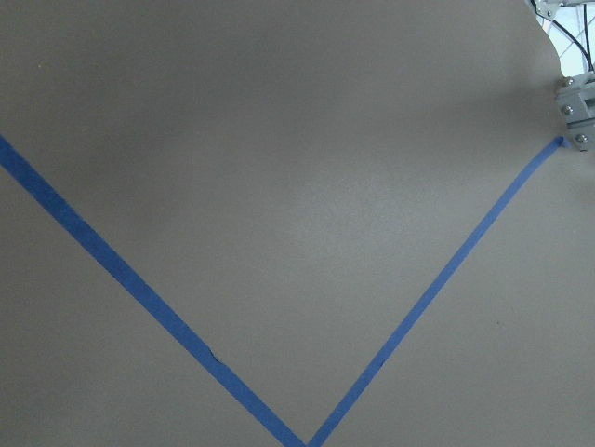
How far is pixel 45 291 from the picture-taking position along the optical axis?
0.227 metres

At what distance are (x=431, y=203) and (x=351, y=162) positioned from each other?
7.9 cm

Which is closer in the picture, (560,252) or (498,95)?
(498,95)

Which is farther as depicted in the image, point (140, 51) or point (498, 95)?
point (498, 95)

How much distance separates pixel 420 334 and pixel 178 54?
262 mm

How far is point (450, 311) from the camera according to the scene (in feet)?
1.142

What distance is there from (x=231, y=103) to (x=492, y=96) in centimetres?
23.3

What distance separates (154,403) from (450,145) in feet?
0.930

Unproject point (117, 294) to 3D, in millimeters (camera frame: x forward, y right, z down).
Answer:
(242, -101, 39)

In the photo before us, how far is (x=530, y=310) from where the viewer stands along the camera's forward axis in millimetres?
389

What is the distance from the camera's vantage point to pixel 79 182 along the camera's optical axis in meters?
0.234

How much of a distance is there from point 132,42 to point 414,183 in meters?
0.216

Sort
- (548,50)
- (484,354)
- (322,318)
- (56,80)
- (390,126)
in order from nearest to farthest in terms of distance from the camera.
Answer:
(56,80) < (322,318) < (390,126) < (484,354) < (548,50)

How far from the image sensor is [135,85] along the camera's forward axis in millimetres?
246

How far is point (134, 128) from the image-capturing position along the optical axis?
24.6 centimetres

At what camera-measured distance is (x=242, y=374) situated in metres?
0.273

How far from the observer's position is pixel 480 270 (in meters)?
0.362

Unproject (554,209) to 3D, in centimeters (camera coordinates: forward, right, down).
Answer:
(40.3, 24.1, -1.5)

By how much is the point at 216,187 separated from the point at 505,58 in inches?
11.18

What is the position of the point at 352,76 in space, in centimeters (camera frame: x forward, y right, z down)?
(30.9, 4.0, -10.6)

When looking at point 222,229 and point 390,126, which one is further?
point 390,126

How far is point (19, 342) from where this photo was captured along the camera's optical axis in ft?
0.728

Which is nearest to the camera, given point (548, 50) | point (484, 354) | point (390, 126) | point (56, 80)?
point (56, 80)
